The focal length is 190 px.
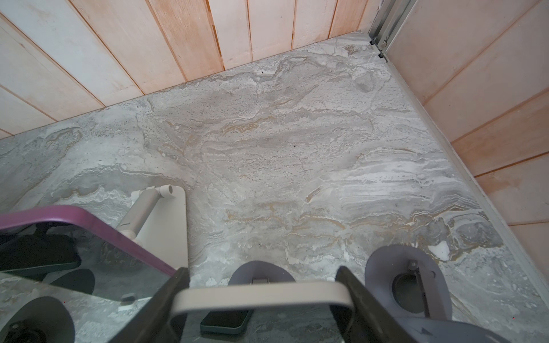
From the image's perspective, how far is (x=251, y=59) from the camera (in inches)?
12.49

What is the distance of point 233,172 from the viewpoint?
250 millimetres

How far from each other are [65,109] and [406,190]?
491 millimetres

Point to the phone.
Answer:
[226, 322]

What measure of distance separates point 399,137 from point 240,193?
0.223m

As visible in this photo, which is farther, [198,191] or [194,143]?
[194,143]

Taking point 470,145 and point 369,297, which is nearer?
point 369,297

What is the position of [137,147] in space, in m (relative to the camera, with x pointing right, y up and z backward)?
(-0.172, 0.028, -0.269)

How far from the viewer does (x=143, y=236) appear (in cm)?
21.9

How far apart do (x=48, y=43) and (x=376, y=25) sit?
0.463 metres

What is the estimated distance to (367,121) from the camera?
0.265 metres

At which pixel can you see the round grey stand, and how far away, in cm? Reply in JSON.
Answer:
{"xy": [261, 271], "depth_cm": 21.0}

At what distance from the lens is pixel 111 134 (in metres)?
0.277

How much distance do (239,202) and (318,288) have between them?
6.81 inches

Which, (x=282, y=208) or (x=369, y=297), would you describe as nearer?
(x=369, y=297)

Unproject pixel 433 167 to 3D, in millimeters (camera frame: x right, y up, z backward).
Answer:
(218, 1, -240)

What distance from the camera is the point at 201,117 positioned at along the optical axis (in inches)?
11.01

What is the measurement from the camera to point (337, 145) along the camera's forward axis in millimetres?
256

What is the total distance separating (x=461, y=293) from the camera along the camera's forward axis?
19.7cm
